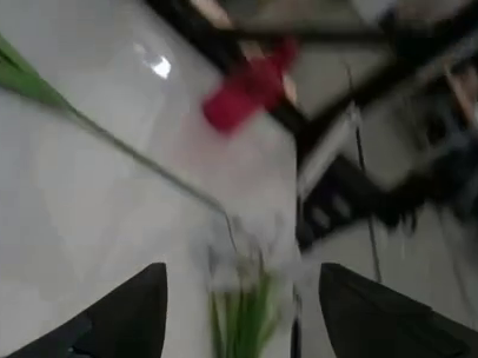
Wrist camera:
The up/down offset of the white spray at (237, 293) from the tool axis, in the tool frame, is 5 inches down.
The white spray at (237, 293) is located 10 inches from the end effector's fingertips.
